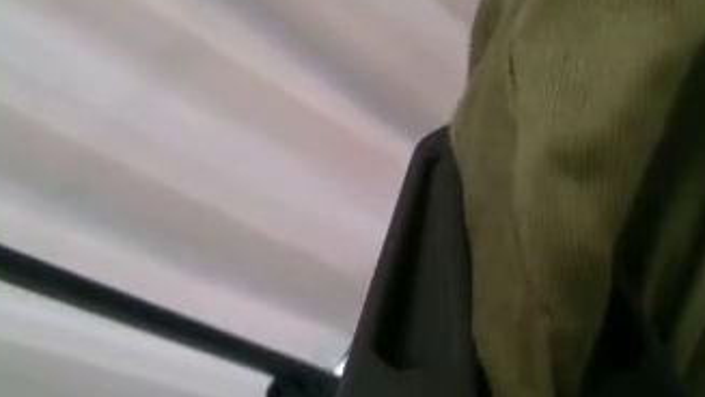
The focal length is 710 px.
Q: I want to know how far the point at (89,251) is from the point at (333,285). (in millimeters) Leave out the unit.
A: 494
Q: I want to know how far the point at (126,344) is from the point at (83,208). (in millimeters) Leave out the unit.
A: 302
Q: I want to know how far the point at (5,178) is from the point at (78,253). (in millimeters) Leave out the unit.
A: 173
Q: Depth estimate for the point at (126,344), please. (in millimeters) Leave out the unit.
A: 1331
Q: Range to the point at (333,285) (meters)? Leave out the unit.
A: 1.478
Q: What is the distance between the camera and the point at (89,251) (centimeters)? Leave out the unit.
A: 119.6
